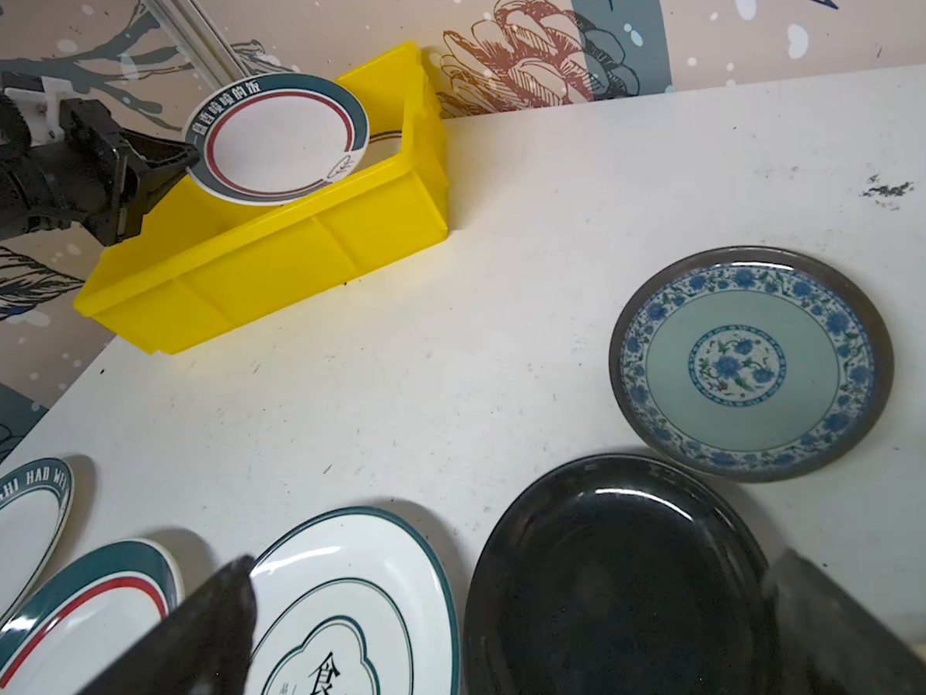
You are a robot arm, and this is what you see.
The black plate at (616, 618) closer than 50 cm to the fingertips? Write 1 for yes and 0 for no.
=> 1
